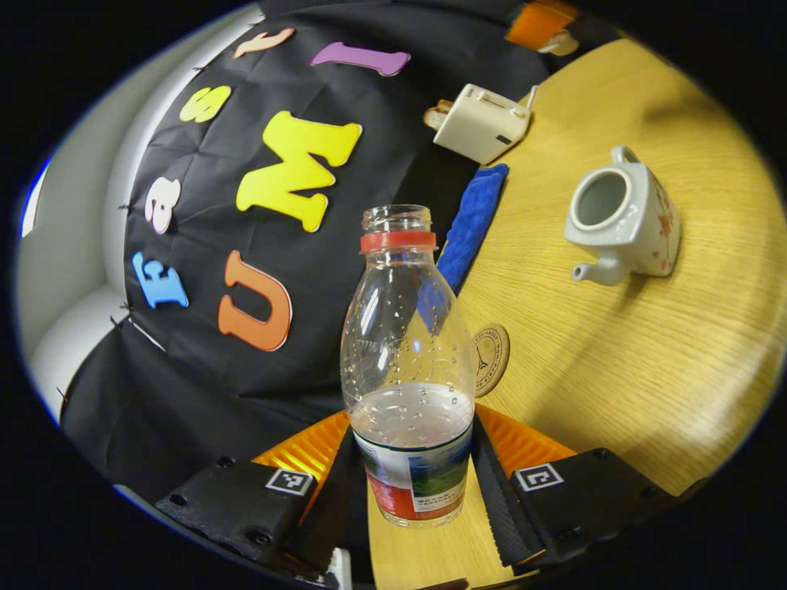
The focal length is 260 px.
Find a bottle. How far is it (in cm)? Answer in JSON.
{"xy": [408, 369], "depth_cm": 8.8}
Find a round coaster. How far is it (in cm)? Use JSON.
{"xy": [496, 363], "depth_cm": 26.8}
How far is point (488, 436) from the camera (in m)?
0.095
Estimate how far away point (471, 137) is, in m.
0.395
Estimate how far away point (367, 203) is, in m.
0.553
